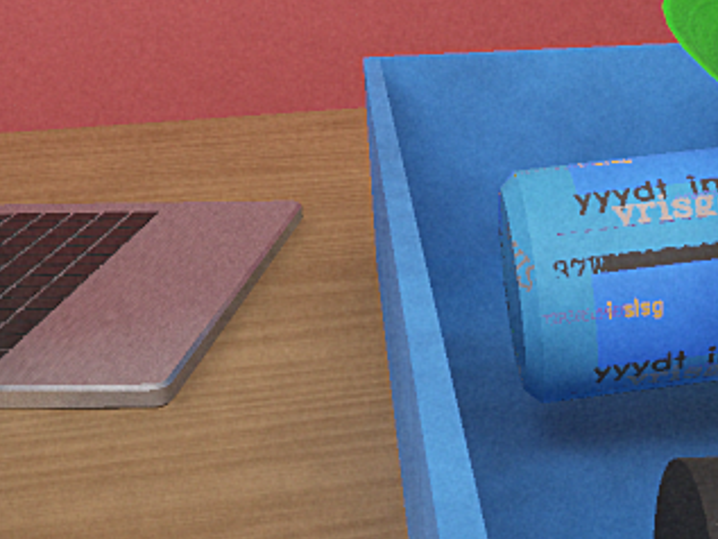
Find the distance between the jar near column 639, row 277 and the camera. (in meters) Round it.

The camera is 0.49 m from the jar near column 639, row 277.

Estimate the camera's range to the point at column 472, row 392. (in meters) Round it.

I'd estimate 0.63 m.

In terms of distance from the camera, does the point at column 567, row 159 exceed the point at column 304, row 146? (yes/no)

No.

Identify whichever of the point at column 485, row 118 and the point at column 648, row 236 lies farther from the camera.

The point at column 485, row 118, I'd say.

